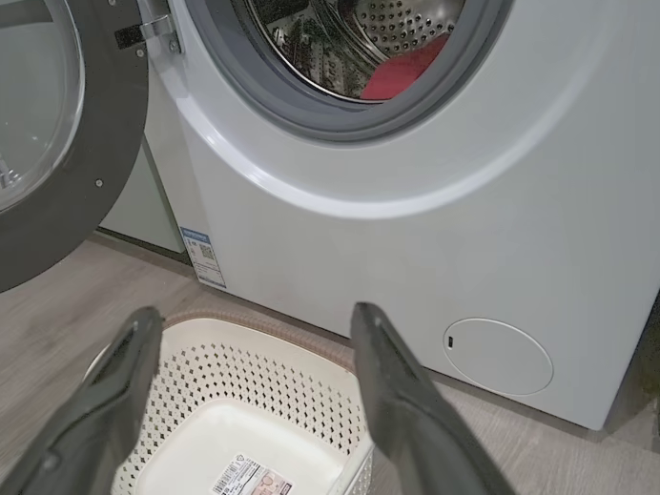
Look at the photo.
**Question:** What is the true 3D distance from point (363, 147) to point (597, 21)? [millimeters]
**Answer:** 221 mm

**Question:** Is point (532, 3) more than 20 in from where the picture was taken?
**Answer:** no

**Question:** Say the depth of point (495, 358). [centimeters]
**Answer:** 55.1 cm

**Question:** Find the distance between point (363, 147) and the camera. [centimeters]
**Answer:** 49.5 cm

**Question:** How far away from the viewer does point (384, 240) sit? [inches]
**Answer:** 20.8 in

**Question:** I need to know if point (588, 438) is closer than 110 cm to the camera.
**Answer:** yes

